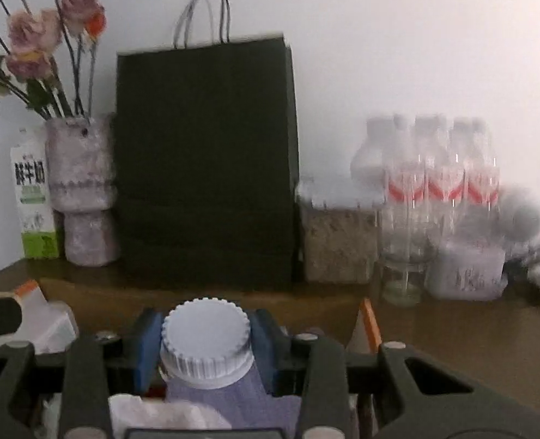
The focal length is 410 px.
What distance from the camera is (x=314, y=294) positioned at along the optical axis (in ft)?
1.715

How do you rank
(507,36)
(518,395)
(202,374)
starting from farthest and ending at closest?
1. (507,36)
2. (518,395)
3. (202,374)

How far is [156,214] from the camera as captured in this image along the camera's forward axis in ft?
1.849

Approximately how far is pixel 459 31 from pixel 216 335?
611mm

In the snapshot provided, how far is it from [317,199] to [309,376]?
1.473 feet

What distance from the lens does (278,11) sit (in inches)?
22.54

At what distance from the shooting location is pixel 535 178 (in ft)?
1.866

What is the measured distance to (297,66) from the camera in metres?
0.593

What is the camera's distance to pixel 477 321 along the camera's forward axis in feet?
1.422

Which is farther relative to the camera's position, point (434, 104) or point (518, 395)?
point (434, 104)

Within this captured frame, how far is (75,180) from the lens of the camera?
1.853 feet

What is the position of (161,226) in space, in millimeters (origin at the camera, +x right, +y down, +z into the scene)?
(-155, 9, 567)

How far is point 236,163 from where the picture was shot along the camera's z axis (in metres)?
0.525

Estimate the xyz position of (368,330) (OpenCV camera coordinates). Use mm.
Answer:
(78, 85, 301)

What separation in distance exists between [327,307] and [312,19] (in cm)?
44.1

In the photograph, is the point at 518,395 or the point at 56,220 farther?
the point at 56,220

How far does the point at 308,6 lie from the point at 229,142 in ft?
0.847

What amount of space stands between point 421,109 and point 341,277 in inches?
11.08

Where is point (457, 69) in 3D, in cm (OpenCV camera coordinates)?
(29.9, -22.8, 55.2)

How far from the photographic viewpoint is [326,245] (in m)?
0.538

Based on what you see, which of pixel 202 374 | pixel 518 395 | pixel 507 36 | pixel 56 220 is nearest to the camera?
pixel 202 374

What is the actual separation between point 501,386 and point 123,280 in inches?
20.04

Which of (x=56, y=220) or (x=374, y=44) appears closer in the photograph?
(x=374, y=44)
